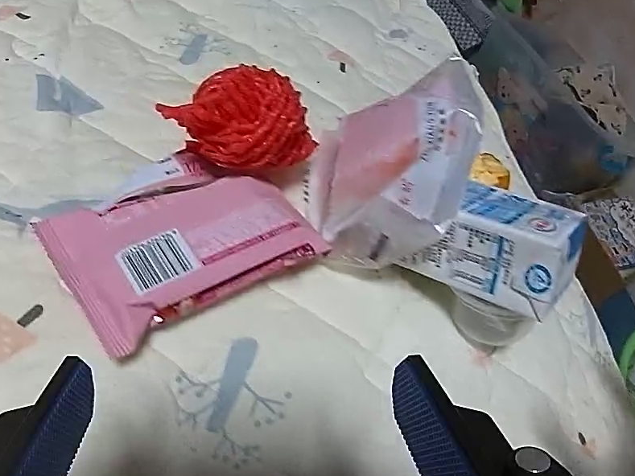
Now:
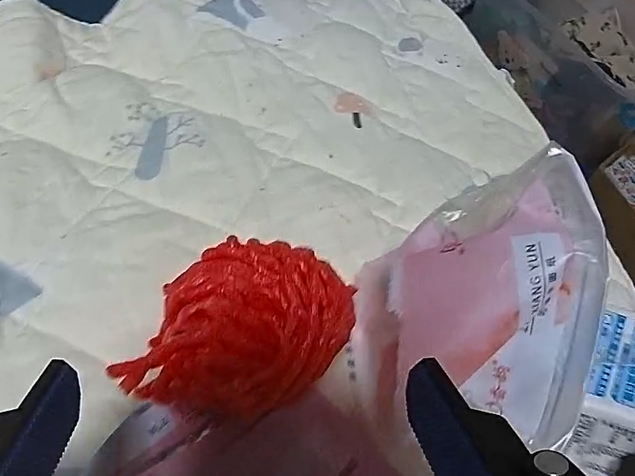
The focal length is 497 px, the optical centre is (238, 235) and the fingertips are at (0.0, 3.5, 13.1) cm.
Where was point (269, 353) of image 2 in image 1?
[250, 114]
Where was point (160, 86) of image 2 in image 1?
[204, 18]
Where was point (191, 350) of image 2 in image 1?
[199, 106]
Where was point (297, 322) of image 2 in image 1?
[271, 99]
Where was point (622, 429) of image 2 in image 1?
[478, 232]
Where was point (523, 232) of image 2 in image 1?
[426, 97]
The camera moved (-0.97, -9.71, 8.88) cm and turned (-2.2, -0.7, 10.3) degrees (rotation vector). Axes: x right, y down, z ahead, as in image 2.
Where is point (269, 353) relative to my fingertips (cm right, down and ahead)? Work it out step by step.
In image 1: (250, 114)
Lens distortion: small
Without the rotation = (250, 114) rotated by (2.2, 0.7, -10.3) degrees = (232, 93)
Shift in y = 93 − 353 = -260 px
Pixels from centre = 93 − 235 = -142 px
Depth = (focal length × move down − pixels from centre × move ahead) / shift = (497 × (-9.71) − (-142) × 8.88) / (-260) = (-4825.87 − (-1260.96)) / (-260) = -3564.91 / (-260) = 13.7 cm
Right of the camera = (x − centre x) × depth / focal length = (269 − 238) × 13.7 / 497 = 0.9 cm
Down from the camera = (y − centre y) × depth / focal length = (353 − 235) × 13.7 / 497 = 3.3 cm
From the fingertips = (right, down, depth) − fingertips = (0.9, 3.3, 13.7) − (0.0, 3.5, 13.1) = (0.9, -0.2, 0.6) cm
Is that point where the fingertips would close? maybe
